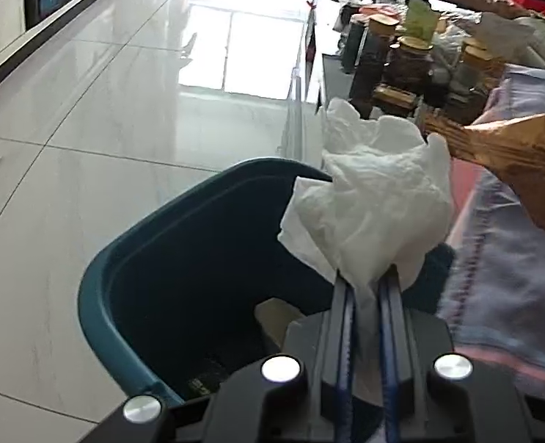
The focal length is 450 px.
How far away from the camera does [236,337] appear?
0.363 meters

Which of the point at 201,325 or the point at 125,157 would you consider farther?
the point at 125,157

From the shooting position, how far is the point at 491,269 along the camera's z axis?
19.6cm

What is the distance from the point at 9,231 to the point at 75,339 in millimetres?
389

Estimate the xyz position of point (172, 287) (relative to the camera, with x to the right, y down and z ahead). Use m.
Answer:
(-0.068, 0.045, 0.297)

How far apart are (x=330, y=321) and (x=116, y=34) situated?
2.200 m

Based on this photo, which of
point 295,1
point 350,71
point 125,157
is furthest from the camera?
point 295,1

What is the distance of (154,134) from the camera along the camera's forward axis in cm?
144.4

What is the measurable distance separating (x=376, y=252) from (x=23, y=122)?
159.9cm

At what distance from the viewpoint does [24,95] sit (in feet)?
4.900

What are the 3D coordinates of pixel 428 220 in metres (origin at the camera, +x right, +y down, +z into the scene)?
(0.044, 0.000, 0.124)

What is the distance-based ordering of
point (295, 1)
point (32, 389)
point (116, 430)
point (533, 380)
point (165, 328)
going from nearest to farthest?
point (116, 430), point (533, 380), point (165, 328), point (32, 389), point (295, 1)

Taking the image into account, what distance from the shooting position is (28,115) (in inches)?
55.81

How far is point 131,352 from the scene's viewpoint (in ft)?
0.687

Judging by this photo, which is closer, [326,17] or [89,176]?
[89,176]

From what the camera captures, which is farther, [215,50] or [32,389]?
[215,50]

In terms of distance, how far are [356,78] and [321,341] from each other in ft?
3.505

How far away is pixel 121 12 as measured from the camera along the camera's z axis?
215.6cm

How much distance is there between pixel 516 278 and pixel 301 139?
4.518 feet

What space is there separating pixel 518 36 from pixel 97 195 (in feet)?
4.028

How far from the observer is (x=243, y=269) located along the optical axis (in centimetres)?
34.0

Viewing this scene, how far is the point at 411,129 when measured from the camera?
146 mm

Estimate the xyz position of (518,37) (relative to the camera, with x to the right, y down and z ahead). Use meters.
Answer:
(0.636, -0.481, 0.987)
